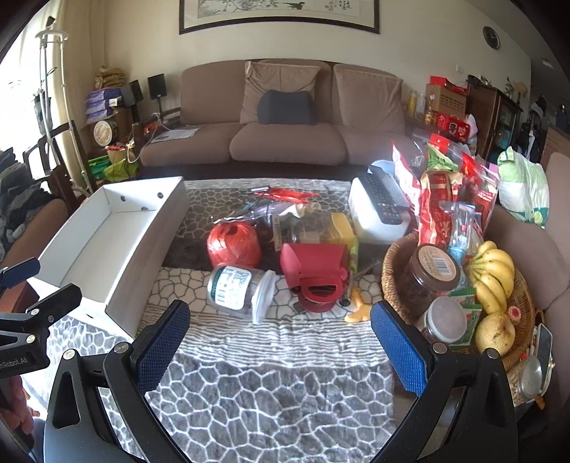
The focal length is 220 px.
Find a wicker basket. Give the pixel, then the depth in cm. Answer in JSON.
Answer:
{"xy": [392, 270], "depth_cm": 32.8}

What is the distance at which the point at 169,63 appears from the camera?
4.198 feet

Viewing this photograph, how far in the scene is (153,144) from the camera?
1.121 meters

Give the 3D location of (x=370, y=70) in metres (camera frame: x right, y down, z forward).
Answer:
(0.702, -1.287, 1.234)

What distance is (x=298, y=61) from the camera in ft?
4.103

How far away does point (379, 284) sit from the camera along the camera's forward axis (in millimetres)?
397

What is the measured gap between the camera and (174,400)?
8.99 inches

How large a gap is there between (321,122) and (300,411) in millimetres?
1603

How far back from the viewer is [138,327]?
1.029 ft

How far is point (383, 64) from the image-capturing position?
4.259 feet

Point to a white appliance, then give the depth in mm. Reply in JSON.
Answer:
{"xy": [370, 213], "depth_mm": 431}

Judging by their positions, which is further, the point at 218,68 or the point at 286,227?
the point at 218,68

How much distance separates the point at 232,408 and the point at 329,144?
1.187m

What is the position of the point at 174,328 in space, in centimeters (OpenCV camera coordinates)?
(-5.0, 4.4, 9.0)

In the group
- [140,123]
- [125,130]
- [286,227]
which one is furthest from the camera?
[125,130]

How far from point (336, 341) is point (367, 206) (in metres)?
0.285

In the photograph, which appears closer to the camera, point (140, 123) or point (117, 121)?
point (140, 123)

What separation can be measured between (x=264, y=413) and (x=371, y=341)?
0.665 feet

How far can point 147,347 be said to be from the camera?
0.067 meters

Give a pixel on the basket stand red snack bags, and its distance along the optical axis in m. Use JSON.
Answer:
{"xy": [442, 196], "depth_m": 0.345}
